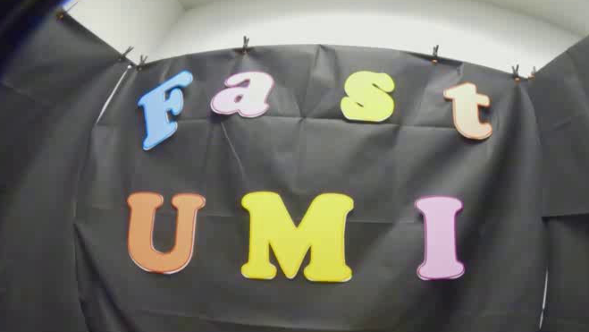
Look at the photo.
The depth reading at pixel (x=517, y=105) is 90.3 centimetres.
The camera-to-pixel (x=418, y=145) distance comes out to 94.4 centimetres.
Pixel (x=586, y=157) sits 56.2 centimetres from the camera.
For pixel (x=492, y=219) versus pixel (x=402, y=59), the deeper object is pixel (x=402, y=59).
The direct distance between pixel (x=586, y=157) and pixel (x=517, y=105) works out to 42.0 centimetres.
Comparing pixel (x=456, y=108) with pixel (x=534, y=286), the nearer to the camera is pixel (x=534, y=286).
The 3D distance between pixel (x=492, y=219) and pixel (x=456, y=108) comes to 50.2 centimetres.
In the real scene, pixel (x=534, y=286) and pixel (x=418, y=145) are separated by 73.6 centimetres, point to point.
